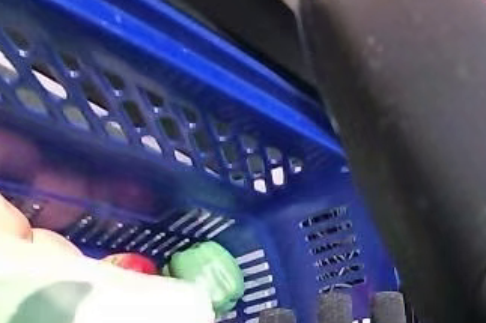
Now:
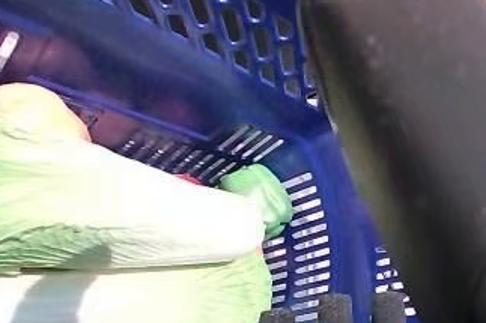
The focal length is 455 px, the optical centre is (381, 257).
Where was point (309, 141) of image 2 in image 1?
[260, 221]
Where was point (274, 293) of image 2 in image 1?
out of view
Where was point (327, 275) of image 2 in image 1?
out of view
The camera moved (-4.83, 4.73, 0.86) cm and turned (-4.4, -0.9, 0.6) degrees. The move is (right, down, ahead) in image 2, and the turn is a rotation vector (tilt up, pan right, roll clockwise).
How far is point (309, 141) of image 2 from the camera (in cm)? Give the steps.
In image 1: (260, 221)
Lens distortion: small
Corrected for the turn = (260, 221) rotated by (4.4, 0.9, -0.6) degrees = (266, 187)
Shift in y = 187 - 141 = 46 px
Pixels from centre = 187 - 257 = -70 px
Depth = (focal length × move down - pixels from centre × move ahead) / shift = (455 × 4.73 - (-70) × 0.86) / 46 = (2152.15 - (-60.2)) / 46 = 2212.35 / 46 = 48.1 cm
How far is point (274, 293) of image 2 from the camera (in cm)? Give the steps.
In image 1: out of view, so can't triangulate
Estimated depth ≈ 49.5 cm
